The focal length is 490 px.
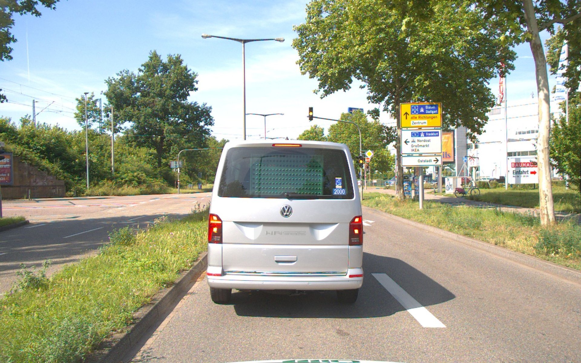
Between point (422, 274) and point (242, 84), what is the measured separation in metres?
25.1

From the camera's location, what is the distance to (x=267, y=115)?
67669 mm

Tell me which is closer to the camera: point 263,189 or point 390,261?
point 263,189

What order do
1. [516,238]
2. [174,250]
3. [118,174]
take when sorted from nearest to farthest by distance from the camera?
[174,250]
[516,238]
[118,174]

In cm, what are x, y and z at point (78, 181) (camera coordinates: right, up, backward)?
(-2277, -35, -5140)

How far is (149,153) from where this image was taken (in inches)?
3148

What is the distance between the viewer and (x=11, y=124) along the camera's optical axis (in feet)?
172

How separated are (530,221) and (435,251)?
624 centimetres

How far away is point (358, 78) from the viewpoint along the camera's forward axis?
26693mm

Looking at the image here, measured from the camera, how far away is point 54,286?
614 cm

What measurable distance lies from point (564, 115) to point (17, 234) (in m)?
23.5

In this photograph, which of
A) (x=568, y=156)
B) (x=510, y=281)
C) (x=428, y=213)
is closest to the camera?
(x=510, y=281)

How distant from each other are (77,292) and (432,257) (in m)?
6.81

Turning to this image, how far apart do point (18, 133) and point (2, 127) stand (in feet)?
5.45

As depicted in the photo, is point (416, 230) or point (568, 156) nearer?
point (416, 230)

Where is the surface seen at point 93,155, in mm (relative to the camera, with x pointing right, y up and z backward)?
(-23112, 2593, -56126)

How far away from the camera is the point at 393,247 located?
1129cm

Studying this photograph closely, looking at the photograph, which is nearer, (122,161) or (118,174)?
(118,174)

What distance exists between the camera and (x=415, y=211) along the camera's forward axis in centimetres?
2136

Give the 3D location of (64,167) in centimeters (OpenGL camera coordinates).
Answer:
(-2423, 108, -5128)

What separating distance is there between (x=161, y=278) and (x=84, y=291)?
103 cm

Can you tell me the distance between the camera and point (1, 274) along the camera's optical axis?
8434 mm

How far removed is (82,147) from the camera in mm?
57835
